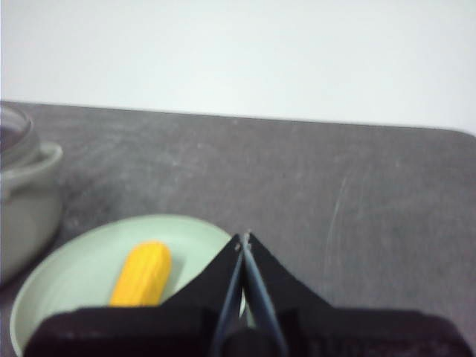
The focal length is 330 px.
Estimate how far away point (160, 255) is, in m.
0.319
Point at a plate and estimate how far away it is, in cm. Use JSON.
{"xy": [75, 268], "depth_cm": 34.0}
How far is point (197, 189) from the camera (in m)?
0.500
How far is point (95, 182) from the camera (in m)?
0.518
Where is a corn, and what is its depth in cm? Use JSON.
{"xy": [143, 273], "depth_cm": 29.5}
